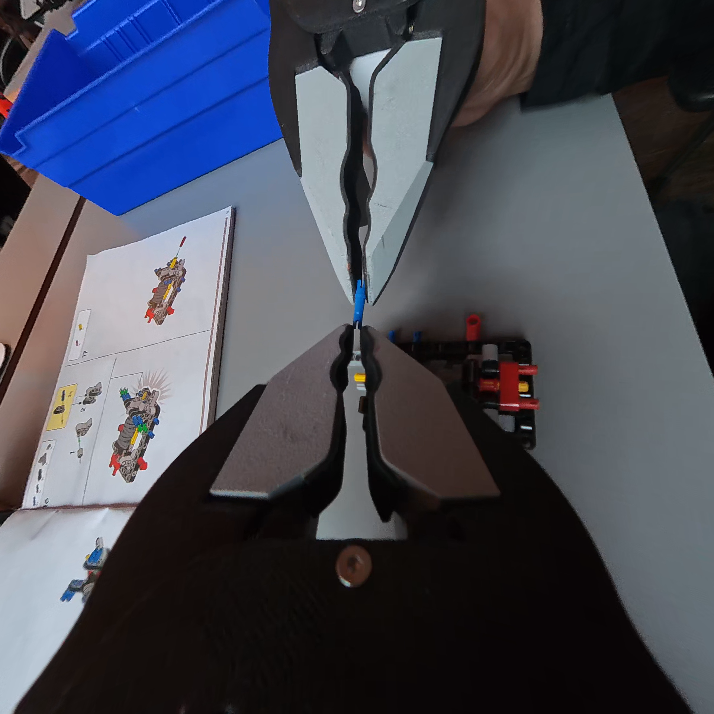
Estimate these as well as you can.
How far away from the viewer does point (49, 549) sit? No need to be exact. 22cm
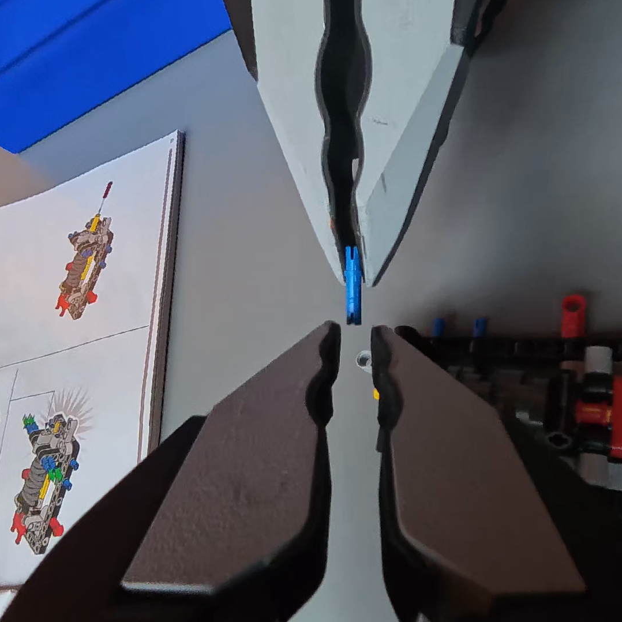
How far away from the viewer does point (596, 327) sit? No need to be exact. 15cm
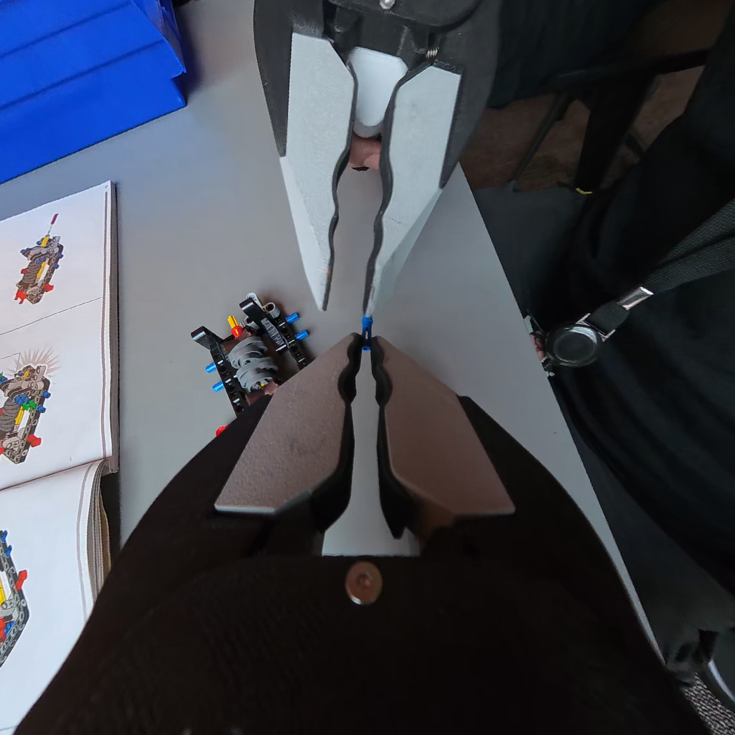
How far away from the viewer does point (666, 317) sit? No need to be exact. 18cm
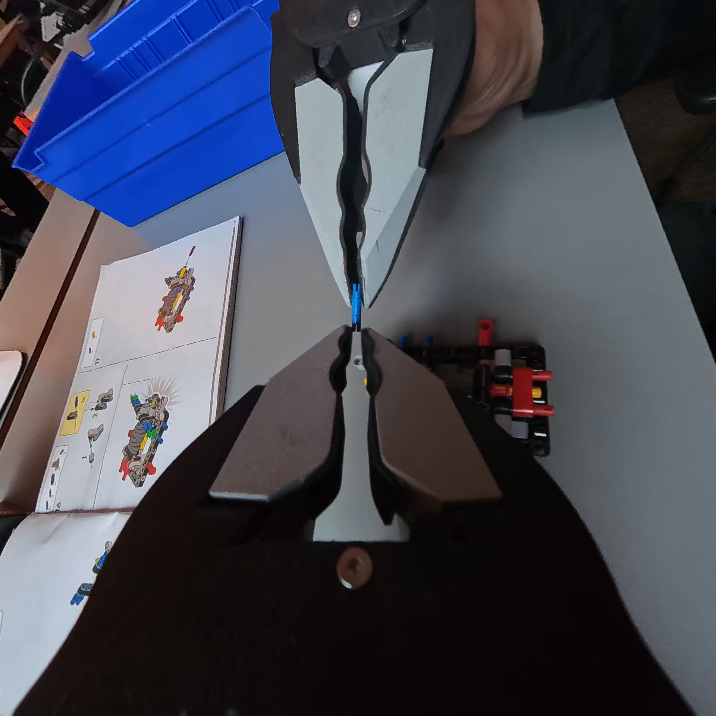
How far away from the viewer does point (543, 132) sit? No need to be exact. 21cm
